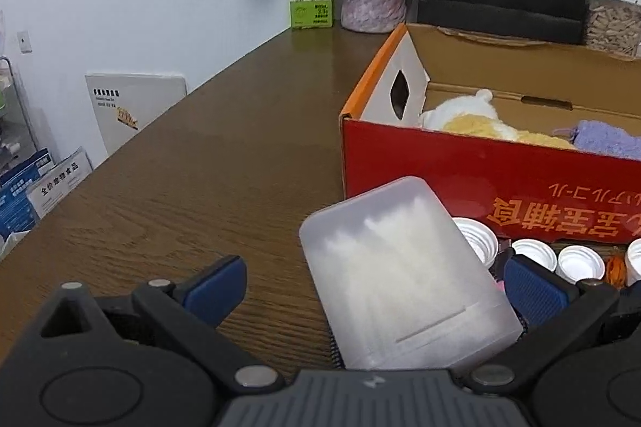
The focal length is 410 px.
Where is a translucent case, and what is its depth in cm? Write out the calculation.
Location: (406, 277)
Edge pixels: (325, 314), (476, 254)
Span in the image = sqrt((476 - 325)^2 + (314 - 254)^2) = 162 px
Actual span: about 6.3 cm
Depth = focal length * actual span / span in the image = 410 * 6.3 / 162 = 15.9 cm
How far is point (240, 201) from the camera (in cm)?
27.7
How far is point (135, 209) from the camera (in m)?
0.26
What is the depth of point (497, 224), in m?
0.23
